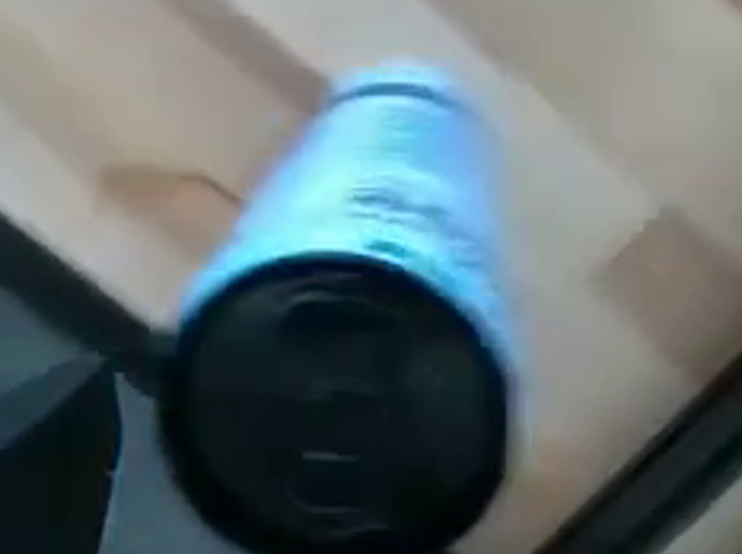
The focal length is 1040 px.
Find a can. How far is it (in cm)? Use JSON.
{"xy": [345, 358], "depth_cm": 15.2}
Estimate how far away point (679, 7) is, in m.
0.287
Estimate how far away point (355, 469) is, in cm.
15.7
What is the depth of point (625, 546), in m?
0.327
